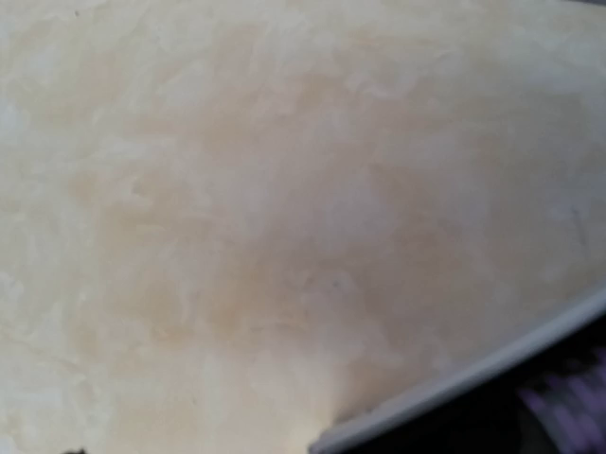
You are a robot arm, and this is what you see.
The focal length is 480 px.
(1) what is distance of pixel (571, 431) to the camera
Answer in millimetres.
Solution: About 92 mm
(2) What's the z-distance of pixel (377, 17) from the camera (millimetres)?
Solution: About 175 mm
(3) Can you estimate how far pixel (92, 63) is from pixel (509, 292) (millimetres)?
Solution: About 192 mm
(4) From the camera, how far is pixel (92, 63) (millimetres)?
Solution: About 200 mm
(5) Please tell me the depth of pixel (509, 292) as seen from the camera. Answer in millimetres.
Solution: About 141 mm
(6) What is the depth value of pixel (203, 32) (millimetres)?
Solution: About 190 mm
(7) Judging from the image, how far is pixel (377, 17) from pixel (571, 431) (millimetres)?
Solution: About 153 mm
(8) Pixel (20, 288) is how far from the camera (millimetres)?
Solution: About 179 mm
